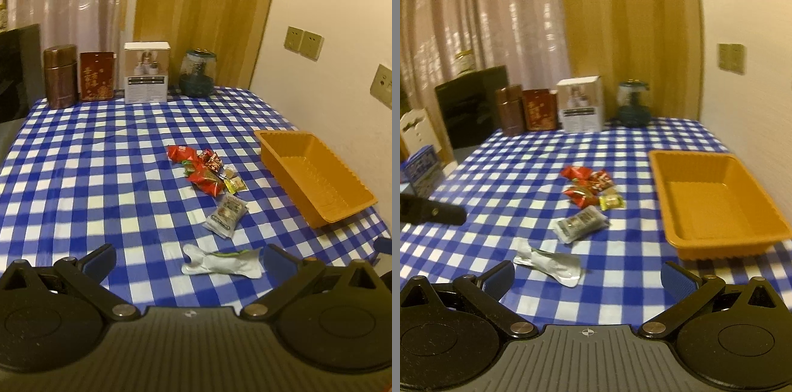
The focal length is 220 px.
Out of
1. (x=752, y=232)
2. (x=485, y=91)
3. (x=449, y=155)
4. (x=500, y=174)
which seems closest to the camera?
(x=752, y=232)

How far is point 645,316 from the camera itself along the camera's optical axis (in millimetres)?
248

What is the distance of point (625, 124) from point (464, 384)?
2.720ft

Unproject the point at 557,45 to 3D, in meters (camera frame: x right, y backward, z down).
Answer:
(-0.267, -1.391, -1.122)

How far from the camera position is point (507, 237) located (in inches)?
15.15

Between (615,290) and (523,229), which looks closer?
(615,290)

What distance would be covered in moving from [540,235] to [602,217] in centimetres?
11.1

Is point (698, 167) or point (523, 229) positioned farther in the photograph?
point (698, 167)

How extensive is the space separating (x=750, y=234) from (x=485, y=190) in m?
0.591

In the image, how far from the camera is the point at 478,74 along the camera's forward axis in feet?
2.779

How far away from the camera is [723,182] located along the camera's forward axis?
472mm

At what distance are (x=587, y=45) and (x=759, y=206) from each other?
2.517 ft

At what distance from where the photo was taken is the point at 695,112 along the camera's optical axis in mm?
840

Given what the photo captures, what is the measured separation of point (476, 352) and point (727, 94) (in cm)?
79.3

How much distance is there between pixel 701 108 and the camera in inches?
31.85

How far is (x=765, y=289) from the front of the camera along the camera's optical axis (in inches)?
2.57

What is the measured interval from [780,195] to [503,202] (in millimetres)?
619

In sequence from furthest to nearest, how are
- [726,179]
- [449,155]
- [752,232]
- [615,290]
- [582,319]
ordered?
[449,155]
[726,179]
[752,232]
[615,290]
[582,319]

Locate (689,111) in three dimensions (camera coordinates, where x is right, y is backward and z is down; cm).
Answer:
(39.0, -84.3, -35.3)

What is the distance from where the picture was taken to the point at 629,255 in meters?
0.336

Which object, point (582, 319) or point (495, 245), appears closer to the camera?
point (582, 319)

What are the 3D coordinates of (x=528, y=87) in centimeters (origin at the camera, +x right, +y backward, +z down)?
(-52.9, -160.6, -87.2)

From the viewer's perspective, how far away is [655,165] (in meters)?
0.424
